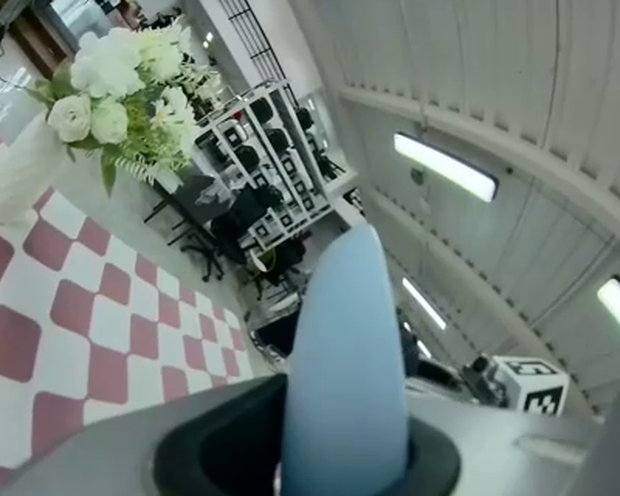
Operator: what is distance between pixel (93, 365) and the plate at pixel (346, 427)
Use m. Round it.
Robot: They're about 0.36 m apart.
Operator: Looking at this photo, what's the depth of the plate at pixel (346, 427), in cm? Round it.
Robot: That's 6 cm.
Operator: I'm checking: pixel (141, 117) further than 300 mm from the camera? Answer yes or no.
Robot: no
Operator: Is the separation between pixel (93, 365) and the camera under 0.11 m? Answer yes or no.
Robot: no
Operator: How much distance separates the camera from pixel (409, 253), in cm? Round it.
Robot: Estimated at 409 cm.
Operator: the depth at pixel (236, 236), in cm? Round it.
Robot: I'd estimate 254 cm.
